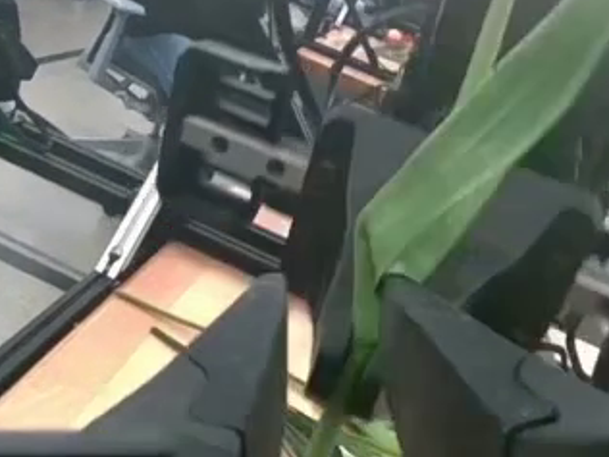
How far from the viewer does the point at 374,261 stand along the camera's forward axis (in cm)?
12.3

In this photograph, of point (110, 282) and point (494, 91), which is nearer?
point (494, 91)

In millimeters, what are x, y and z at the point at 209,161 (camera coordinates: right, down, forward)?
(-31, -22, 204)

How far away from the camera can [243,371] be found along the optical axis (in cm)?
7.1

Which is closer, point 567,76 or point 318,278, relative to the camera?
point 567,76

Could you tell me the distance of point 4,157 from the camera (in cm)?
65.5

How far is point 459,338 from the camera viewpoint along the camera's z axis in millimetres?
81

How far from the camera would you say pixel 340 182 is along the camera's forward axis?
0.171 meters

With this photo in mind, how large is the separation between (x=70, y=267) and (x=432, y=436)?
1.961m

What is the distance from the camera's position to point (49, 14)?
155.15 inches

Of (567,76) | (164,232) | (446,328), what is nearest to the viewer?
(446,328)

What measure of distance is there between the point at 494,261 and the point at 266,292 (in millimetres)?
63

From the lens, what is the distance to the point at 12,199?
2104 millimetres

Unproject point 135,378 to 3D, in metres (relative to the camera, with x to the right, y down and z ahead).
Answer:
(-0.122, 0.108, 0.453)

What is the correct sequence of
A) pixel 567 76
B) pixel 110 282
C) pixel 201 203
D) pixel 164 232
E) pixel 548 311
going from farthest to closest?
pixel 164 232
pixel 110 282
pixel 201 203
pixel 548 311
pixel 567 76

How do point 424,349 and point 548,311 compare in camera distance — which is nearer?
point 424,349

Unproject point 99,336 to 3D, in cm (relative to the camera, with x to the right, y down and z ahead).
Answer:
(-15.8, 8.3, 48.0)

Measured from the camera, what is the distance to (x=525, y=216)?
149 mm

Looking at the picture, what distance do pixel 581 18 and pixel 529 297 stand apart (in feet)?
0.242

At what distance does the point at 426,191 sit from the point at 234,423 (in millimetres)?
74

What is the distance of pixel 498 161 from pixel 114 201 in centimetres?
57.1

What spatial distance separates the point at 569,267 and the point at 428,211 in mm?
56

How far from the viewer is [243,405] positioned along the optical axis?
0.063 metres
